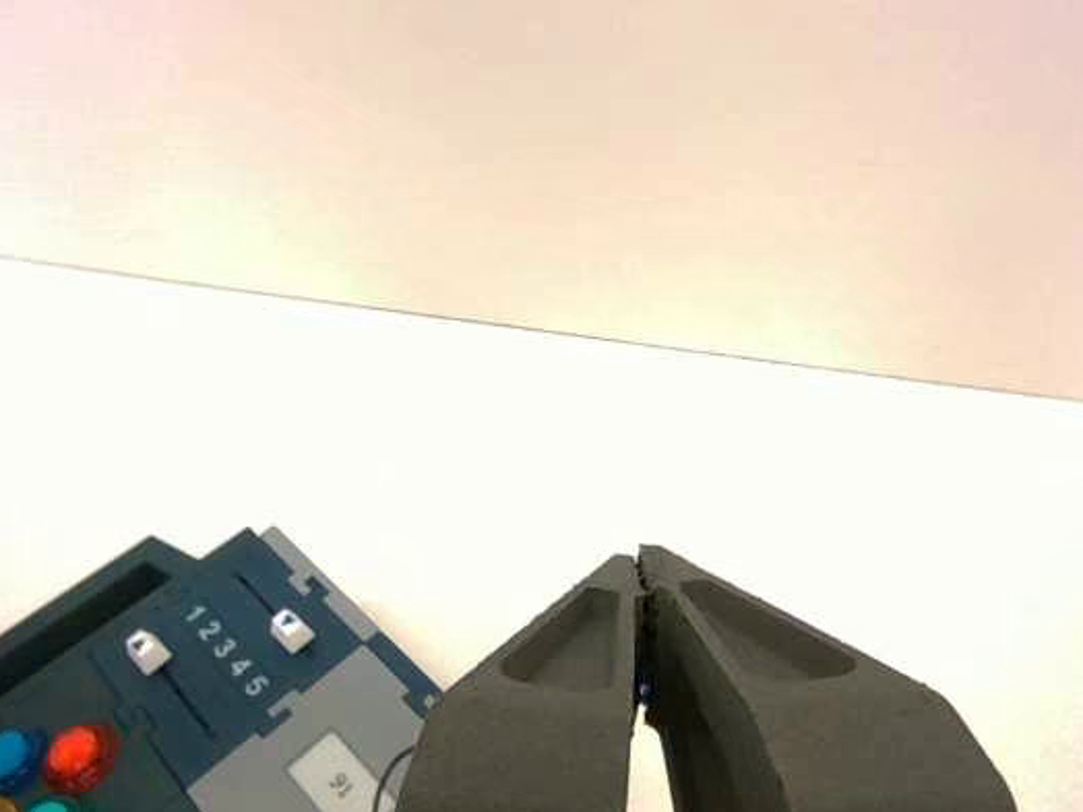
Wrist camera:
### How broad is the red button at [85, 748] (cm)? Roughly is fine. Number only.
3

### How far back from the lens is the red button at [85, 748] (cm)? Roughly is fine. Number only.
40

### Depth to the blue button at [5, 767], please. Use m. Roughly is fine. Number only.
0.40

